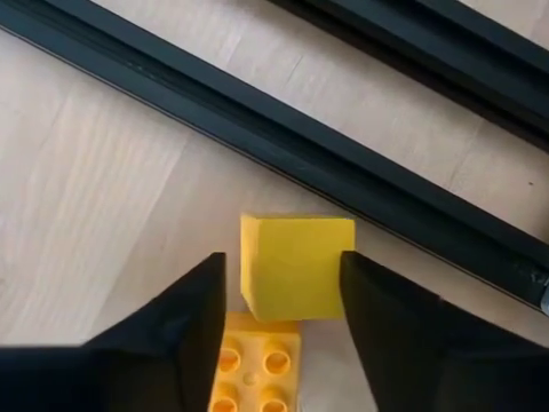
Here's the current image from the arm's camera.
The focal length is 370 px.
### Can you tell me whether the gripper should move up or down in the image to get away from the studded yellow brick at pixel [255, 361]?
Up.

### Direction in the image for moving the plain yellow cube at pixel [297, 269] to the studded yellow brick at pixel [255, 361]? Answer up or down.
Down.

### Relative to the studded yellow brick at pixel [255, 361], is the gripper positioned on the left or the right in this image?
Right.

